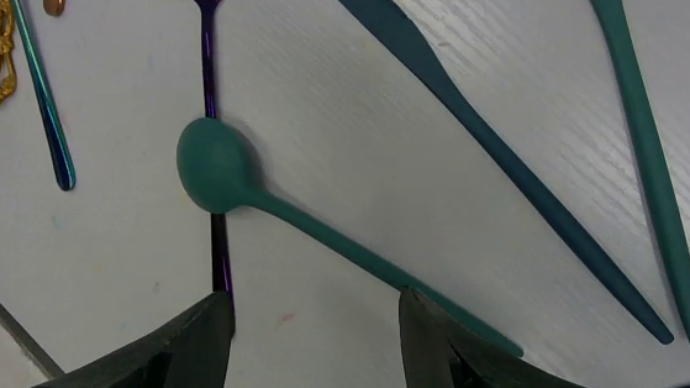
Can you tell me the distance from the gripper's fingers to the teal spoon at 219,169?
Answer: Something like 8.8 cm.
